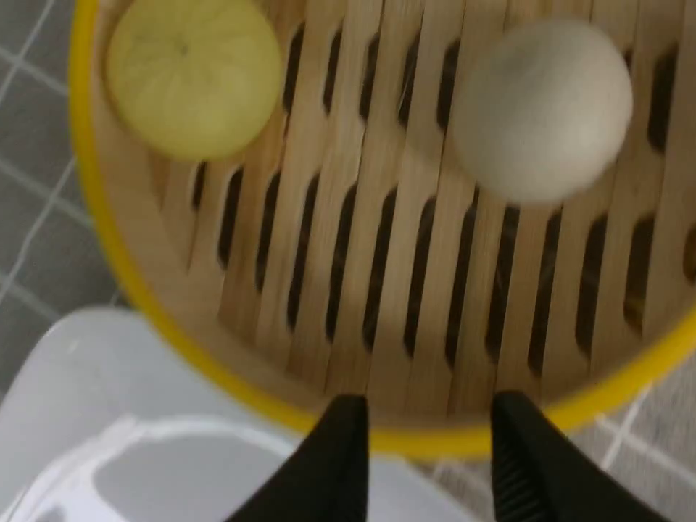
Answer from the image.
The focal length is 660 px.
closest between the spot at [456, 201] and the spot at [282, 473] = the spot at [282, 473]
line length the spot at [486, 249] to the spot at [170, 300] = 10.5 centimetres
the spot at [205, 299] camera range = 23.2 centimetres
